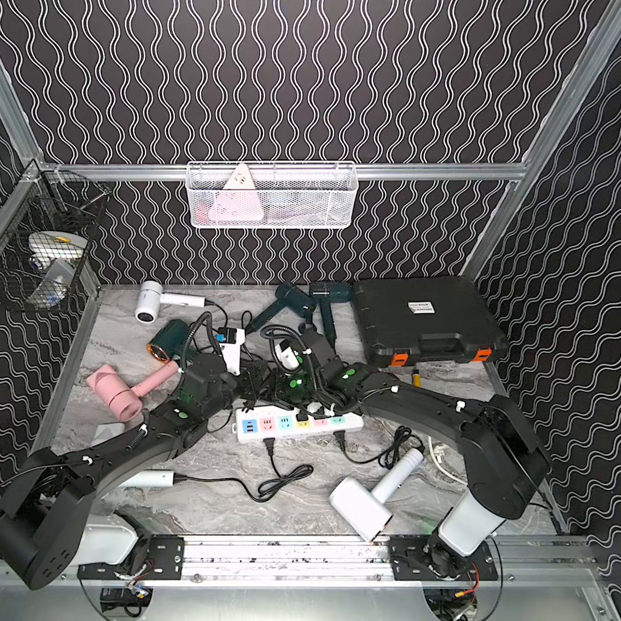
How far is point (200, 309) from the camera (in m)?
1.169
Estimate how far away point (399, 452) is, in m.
0.891
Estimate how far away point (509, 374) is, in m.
1.039
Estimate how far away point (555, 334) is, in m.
0.859
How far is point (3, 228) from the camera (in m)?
0.788
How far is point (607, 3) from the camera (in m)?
0.714
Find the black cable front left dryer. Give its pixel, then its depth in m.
(302, 471), 0.849 m
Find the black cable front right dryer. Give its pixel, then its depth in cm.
(387, 457), 87.7 cm
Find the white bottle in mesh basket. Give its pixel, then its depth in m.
(50, 292), 0.841 m
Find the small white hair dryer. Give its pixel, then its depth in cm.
(151, 294), 114.3 cm
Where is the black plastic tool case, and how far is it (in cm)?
(427, 320), 107.3 cm
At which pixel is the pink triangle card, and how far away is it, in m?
(239, 197), 0.938 m
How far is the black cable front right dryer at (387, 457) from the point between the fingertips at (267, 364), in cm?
35.2
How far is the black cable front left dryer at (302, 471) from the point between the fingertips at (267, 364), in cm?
25.1
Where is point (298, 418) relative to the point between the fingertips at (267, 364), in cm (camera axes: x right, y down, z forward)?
7.6, 13.8, 8.6
